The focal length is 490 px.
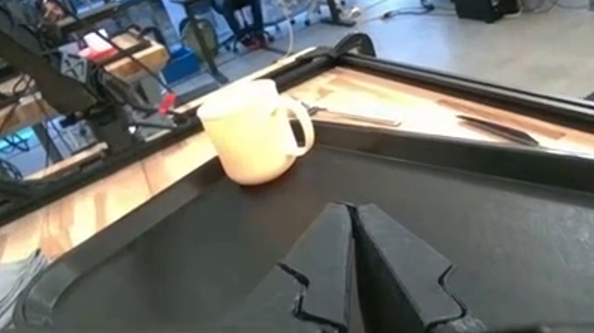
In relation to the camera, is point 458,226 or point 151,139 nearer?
point 458,226

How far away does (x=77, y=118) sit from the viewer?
69.6cm

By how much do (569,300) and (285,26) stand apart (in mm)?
4649

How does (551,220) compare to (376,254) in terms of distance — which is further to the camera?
(551,220)

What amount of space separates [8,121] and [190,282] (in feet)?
4.508

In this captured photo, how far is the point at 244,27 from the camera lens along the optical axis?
178.25 inches

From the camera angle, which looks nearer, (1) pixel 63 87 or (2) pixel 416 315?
(2) pixel 416 315

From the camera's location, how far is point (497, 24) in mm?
3128

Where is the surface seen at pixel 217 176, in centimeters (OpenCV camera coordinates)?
(-9.1, 1.1, 57.2)

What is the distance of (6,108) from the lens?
1557 mm

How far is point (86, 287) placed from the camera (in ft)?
1.524

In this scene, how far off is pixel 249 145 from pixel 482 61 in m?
2.514

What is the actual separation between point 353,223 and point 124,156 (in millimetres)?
670

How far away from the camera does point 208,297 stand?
38.7 cm

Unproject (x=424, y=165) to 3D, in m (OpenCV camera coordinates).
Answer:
(0.118, -0.002, 0.446)

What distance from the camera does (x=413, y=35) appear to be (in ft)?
11.629

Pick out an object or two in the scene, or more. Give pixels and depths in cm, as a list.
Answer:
- tray [497, 217]: 35.0 cm

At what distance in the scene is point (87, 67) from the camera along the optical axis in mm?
653
